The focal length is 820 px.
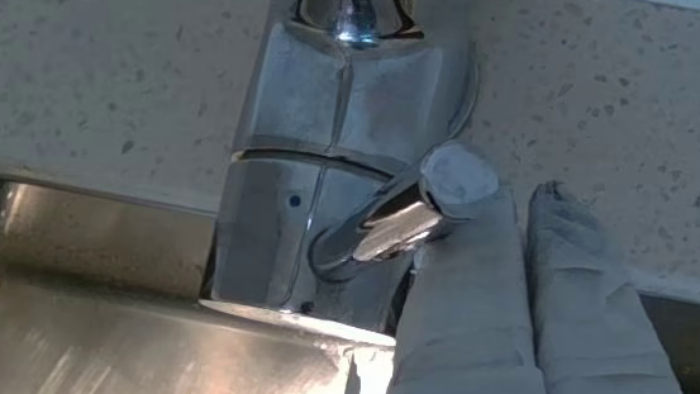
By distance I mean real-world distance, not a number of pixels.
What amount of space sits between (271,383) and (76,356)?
101mm

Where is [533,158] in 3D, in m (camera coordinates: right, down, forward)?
(0.051, -0.010, 0.220)

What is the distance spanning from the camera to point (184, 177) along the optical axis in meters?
0.220

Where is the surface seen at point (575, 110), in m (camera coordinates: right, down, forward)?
(0.063, -0.024, 0.222)

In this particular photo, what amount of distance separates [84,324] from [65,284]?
23 mm

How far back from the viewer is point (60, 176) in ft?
0.740

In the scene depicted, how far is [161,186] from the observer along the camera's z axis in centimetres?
22.0

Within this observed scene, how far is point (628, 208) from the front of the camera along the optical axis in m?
0.212

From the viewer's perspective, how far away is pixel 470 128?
0.225m

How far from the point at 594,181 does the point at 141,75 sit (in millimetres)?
125

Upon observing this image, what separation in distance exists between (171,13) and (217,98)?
0.028 m

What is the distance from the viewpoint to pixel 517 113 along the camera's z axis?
8.84 inches

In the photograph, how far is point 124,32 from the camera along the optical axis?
23.1cm

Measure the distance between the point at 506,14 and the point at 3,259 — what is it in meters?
0.301

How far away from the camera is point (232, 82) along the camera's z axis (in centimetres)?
22.4

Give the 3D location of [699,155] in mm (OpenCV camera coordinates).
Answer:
(95, -12, 213)

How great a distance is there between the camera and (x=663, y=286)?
20.5 cm
